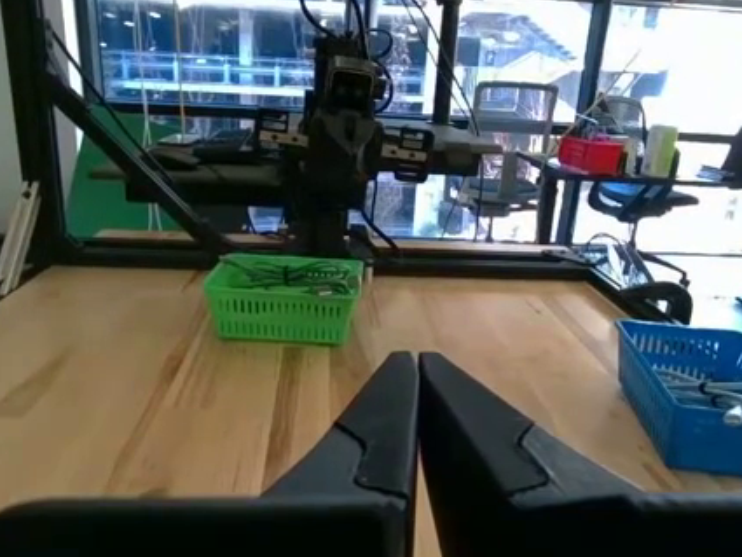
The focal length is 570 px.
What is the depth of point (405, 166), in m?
0.60
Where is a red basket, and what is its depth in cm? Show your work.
Pixel: (592, 156)
Endpoints: (558, 152), (621, 159)
Size in pixels = √((621 - 558)² + (159 - 152)²) = 63 px
Physical size ≈ 26.0 cm
Depth = focal length × physical size / size in pixels = 570 × 26.0 / 63 = 235.2 cm
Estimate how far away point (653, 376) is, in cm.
42.2
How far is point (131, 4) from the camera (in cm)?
328.2
